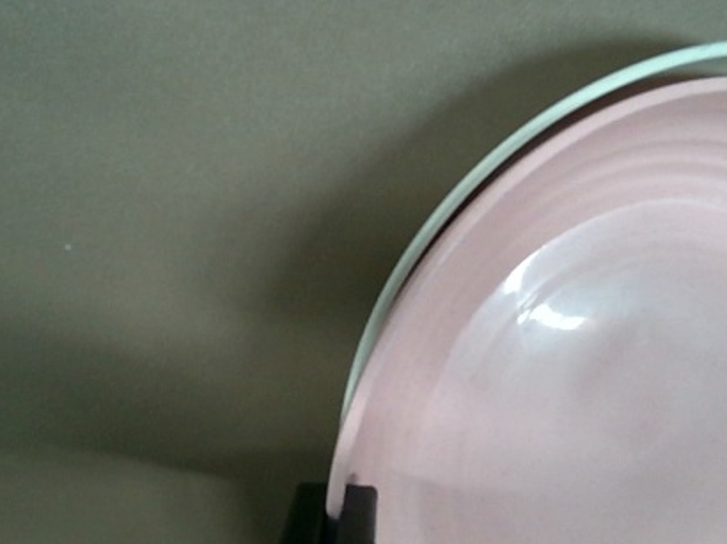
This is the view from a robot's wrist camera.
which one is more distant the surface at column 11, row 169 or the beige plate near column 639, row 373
The beige plate near column 639, row 373.
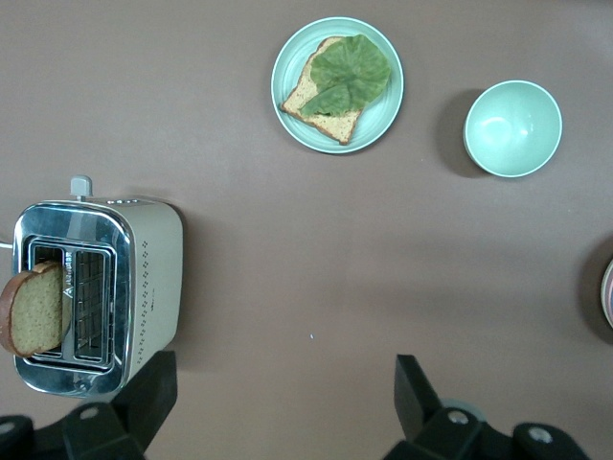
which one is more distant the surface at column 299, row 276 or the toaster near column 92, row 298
The surface at column 299, row 276.
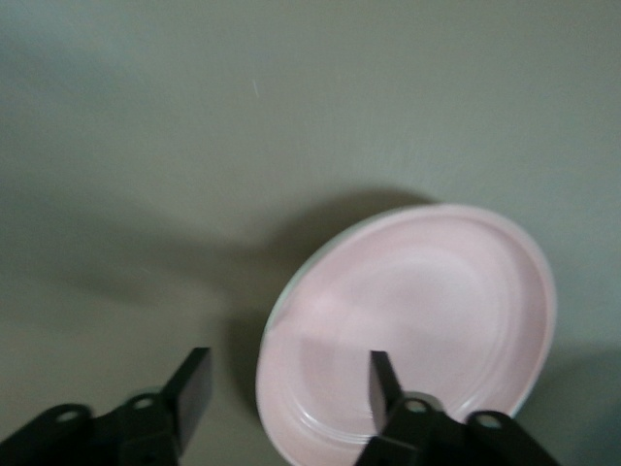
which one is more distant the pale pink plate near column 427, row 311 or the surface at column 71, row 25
The pale pink plate near column 427, row 311.
